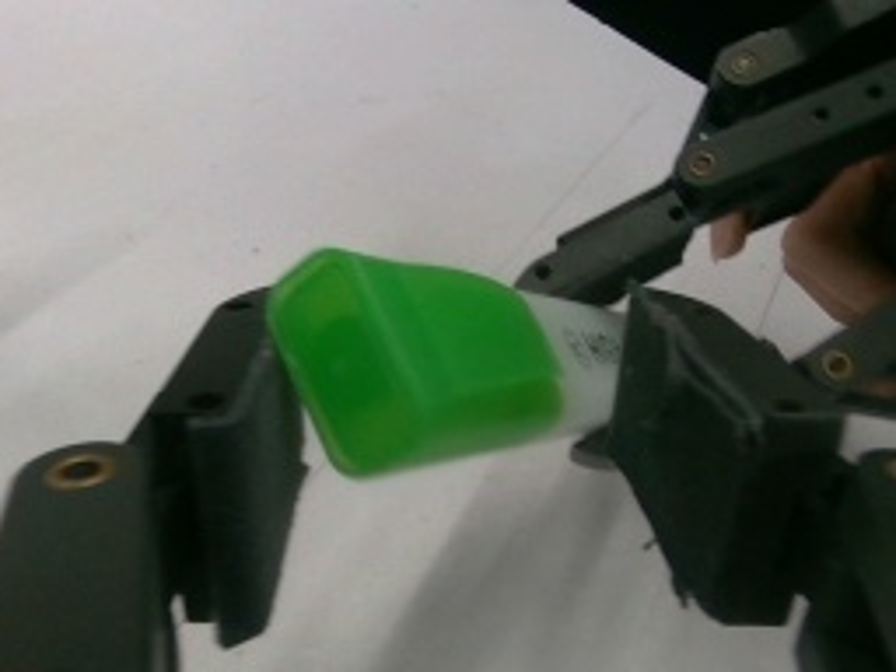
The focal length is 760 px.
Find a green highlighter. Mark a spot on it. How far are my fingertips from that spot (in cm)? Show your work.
Where the fingertips would meet: at (443, 387), depth: about 10.8 cm
Green highlighter: at (519, 386), depth: about 10.4 cm
Forward = object depth - fingertip depth = 10.4 - 10.8 = -0.4 cm
Right of the fingertips: about 1.0 cm
Down from the fingertips: about 0.0 cm
Distance = sqrt(forward^2 + right^2 + down^2) = sqrt((-0.4)^2 + 1.0^2 + 0.0^2) = 1.1 cm
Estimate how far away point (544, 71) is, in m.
0.367
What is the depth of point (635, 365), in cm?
10.8
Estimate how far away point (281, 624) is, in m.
0.167
